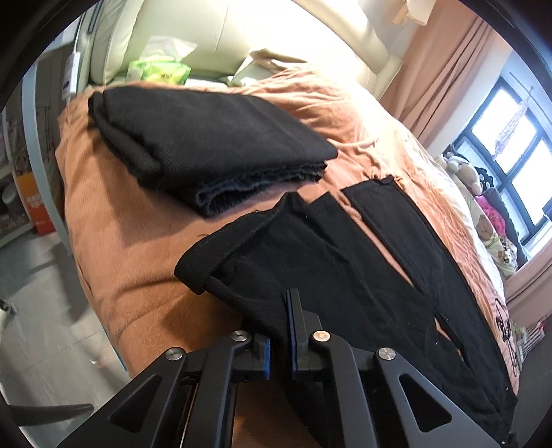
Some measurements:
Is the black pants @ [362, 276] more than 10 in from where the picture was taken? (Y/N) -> N
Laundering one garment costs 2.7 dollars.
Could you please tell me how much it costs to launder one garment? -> 2.7 dollars
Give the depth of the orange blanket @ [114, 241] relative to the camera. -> 4.2 in
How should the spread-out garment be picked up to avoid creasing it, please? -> Lift it gently by the waistband
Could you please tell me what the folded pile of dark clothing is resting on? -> The folded pile is on top of the bed.
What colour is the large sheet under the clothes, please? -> Orange
